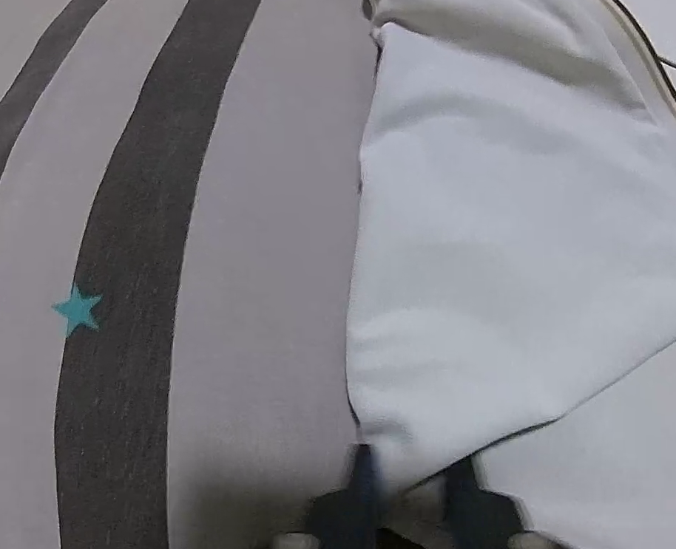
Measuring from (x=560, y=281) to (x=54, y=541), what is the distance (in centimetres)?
19.7

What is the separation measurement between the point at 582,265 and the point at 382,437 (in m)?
0.090

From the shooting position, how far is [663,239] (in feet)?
0.474

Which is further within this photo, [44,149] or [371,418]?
[44,149]

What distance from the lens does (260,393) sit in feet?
0.449

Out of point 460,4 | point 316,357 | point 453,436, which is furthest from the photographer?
point 460,4

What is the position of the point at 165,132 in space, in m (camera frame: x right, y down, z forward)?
(-0.076, -0.063, 0.184)

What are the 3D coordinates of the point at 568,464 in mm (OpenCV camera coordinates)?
(71, 59, 121)

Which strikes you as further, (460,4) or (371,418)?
(460,4)

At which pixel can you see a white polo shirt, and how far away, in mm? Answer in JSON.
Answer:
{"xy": [572, 222], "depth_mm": 147}

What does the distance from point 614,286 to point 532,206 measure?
4.0 cm

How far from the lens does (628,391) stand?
0.130m

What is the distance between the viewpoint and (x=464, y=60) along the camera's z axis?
17.2 cm

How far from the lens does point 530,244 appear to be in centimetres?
14.4

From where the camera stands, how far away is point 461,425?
4.58 inches

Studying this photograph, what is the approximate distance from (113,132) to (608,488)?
0.245m

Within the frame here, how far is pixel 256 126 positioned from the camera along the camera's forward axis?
0.595ft

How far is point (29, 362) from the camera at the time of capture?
14.3 cm
